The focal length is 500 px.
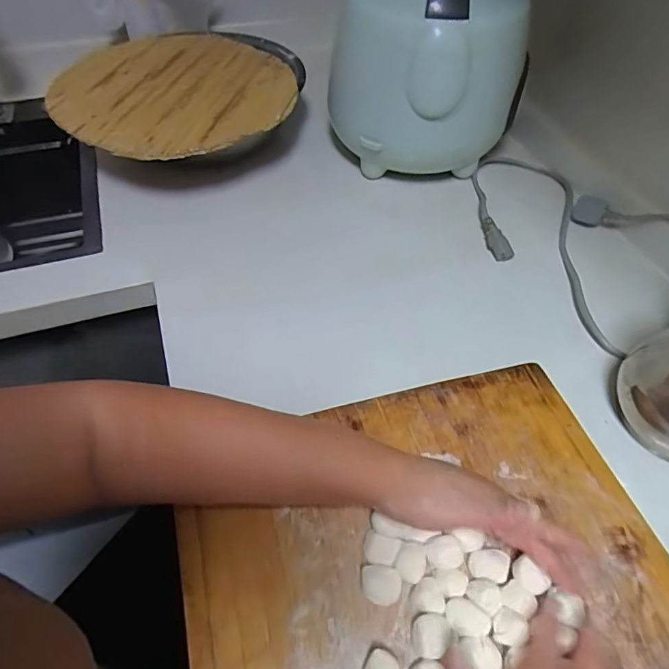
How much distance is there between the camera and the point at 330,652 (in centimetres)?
34.4

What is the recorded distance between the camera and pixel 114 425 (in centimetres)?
32.1

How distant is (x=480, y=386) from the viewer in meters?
0.476

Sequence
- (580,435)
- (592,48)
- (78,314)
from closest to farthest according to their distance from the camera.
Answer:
1. (580,435)
2. (78,314)
3. (592,48)

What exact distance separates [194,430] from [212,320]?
31.5cm

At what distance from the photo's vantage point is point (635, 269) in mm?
620

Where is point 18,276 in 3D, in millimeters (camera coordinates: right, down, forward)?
(-388, -71, 591)

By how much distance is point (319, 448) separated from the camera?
0.342 metres

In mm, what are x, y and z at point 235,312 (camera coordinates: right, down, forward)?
(-128, -29, 636)

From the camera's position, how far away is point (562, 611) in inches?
13.52

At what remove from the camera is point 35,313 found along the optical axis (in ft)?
1.806

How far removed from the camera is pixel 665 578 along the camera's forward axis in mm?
384

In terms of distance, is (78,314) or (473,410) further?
(78,314)

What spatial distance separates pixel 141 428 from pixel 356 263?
381 millimetres

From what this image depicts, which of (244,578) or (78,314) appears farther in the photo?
(78,314)

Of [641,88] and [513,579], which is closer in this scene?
[513,579]

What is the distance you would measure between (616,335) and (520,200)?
21.7 cm

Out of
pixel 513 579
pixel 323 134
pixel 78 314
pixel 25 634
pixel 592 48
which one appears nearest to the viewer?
pixel 25 634

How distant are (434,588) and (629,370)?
0.271 meters

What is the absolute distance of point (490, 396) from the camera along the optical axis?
469 millimetres

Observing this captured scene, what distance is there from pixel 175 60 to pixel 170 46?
0.050m

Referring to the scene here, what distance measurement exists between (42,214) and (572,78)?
1019mm

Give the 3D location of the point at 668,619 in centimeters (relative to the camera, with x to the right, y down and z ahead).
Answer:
(23.1, 19.7, 36.6)
